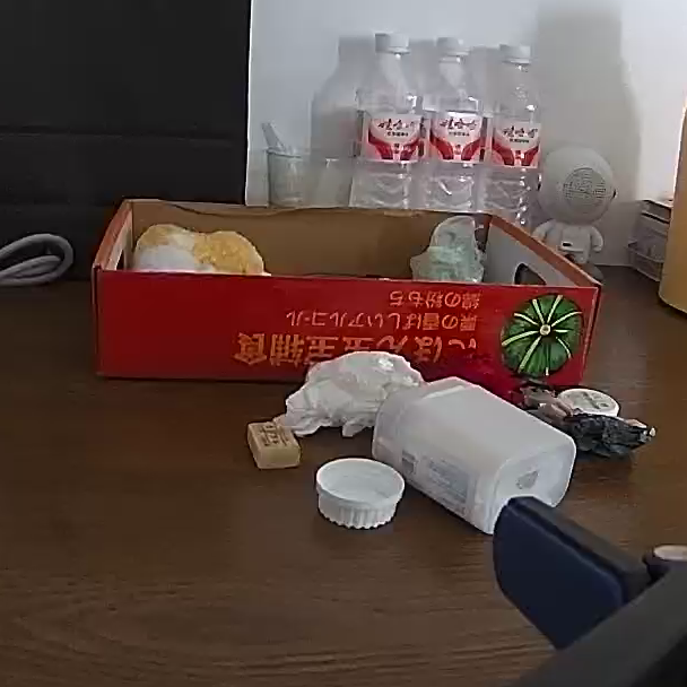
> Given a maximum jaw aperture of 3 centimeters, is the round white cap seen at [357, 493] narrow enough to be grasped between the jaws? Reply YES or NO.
NO.
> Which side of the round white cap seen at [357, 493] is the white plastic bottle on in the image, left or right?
Right.
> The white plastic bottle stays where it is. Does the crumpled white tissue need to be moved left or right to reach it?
Right.
